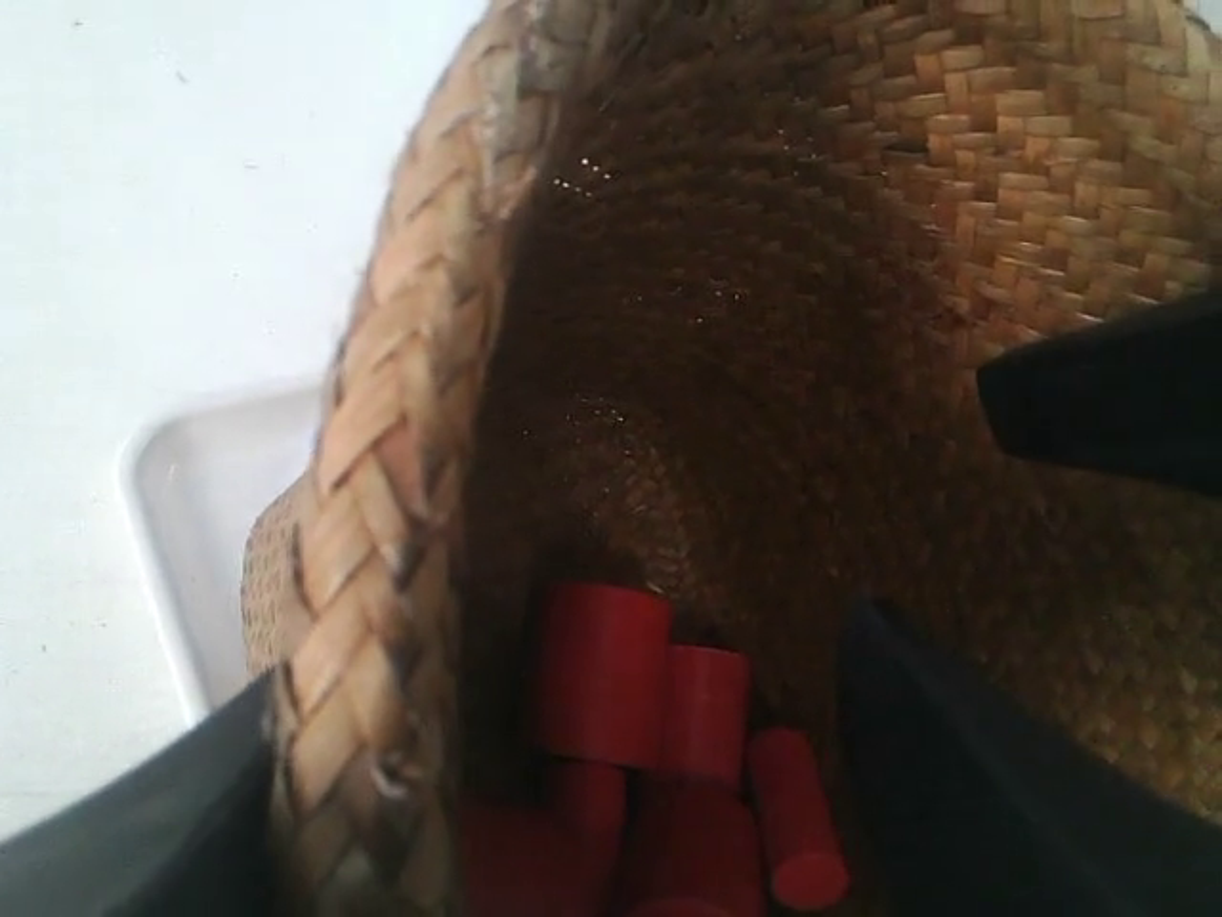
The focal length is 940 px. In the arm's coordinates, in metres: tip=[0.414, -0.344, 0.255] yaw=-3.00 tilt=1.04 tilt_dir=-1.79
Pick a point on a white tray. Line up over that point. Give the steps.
White tray: at (210, 467)
Spot straight below the gripper: (221, 881)
Error right in the picture ~ -0.034 m
Error up in the picture ~ 0.132 m
Picture right, in the arm's axes = (cos(yaw), sin(yaw)) = (cos(-3.00), sin(-3.00)) = (-0.990, -0.141)
Picture up, in the arm's axes = (-sin(yaw), cos(yaw)) = (0.141, -0.990)
Move = error right * picture right + error up * picture up = -0.034 * (-0.990, -0.141) + 0.132 * (0.141, -0.990) = (0.052, -0.126) m
New position = tip + move = (0.414, -0.344) + (0.052, -0.126) = (0.466, -0.470) m
Distance to move = sqrt(0.052**2 + (-0.126)**2) = 0.136 m
Already lined up (within 0.02 m)? 0.136 >= 0.02, so no
